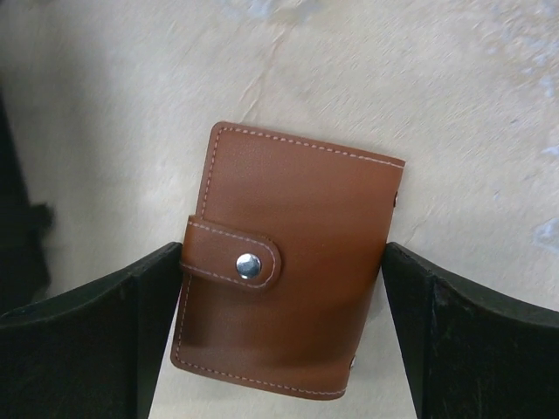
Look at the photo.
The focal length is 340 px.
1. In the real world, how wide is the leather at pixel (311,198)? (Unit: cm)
approx. 7.7 centimetres
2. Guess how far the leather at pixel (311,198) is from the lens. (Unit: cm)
approx. 13.3 centimetres
